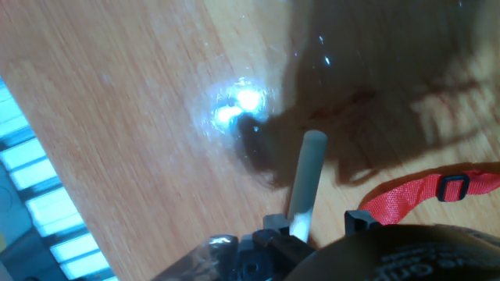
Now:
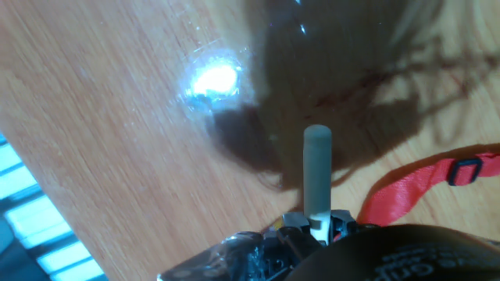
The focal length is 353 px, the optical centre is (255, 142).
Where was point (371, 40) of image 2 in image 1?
[362, 60]
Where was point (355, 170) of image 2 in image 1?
[347, 181]
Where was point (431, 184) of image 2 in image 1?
[420, 198]
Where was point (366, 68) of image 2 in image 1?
[357, 85]
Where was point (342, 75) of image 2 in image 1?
[335, 90]
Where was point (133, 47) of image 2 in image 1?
[149, 58]
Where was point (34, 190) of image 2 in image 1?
[54, 183]
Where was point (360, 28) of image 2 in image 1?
[352, 48]
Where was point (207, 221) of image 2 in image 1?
[206, 221]
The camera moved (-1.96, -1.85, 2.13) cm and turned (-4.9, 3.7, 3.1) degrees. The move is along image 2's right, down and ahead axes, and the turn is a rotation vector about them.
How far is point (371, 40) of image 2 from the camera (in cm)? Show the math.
Same point in image 1: (362, 60)
Lens distortion: small
Without the rotation = (362, 60) rotated by (4.9, -3.7, -3.1) degrees = (334, 24)
Disparity in x = 334 - 371 = -37 px
Pixels from centre = 334 - 255 = 79 px
Depth = (focal length × move right - pixels from centre × move ahead) / disparity = (353 × (-1.96) - 79 × 2.13) / (-37) = (-691.88 - 168.27) / (-37) = -860.15 / (-37) = 23.2 cm
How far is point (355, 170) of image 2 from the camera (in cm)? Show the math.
Same point in image 1: (347, 181)
Lens distortion: small
Without the rotation = (347, 181) rotated by (4.9, -3.7, -3.1) degrees = (324, 146)
Disparity in x = 324 - 355 = -31 px
Pixels from centre = 324 - 255 = 69 px
Depth = (focal length × move right - pixels from centre × move ahead) / disparity = (353 × (-1.96) - 69 × 2.13) / (-31) = (-691.88 - 146.97) / (-31) = -838.85 / (-31) = 27.1 cm
